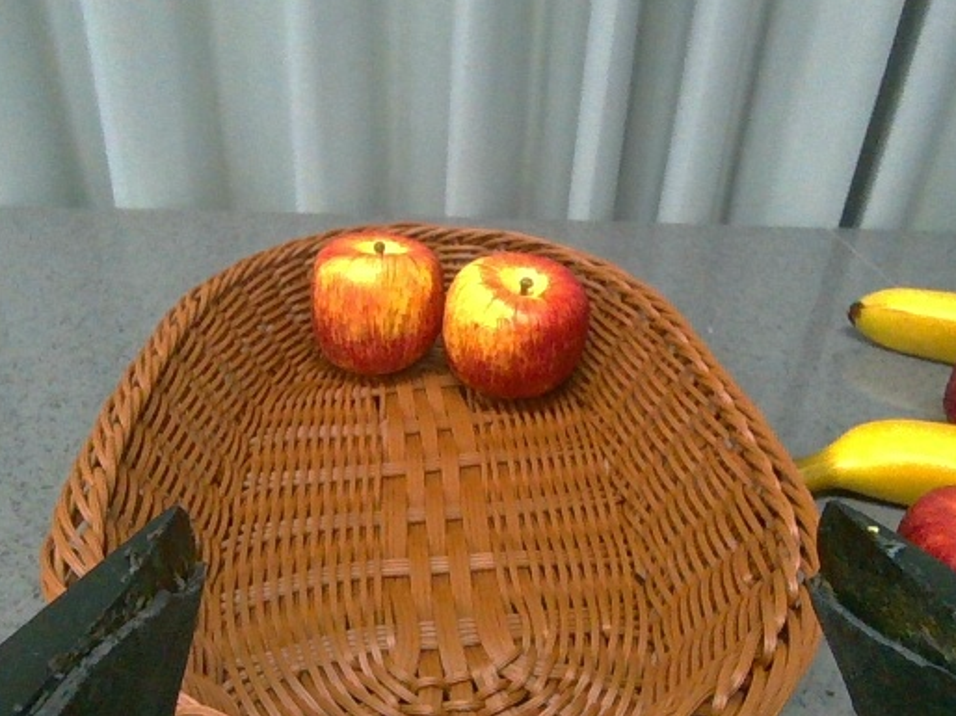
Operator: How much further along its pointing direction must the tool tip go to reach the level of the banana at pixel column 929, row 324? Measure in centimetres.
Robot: 30.8 centimetres forward.
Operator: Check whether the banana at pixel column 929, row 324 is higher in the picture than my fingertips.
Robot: Yes.
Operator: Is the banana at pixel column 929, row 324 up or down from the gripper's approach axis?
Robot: It's down.
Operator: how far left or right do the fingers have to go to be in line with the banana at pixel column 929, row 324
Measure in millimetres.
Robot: Looks like 290 millimetres right.
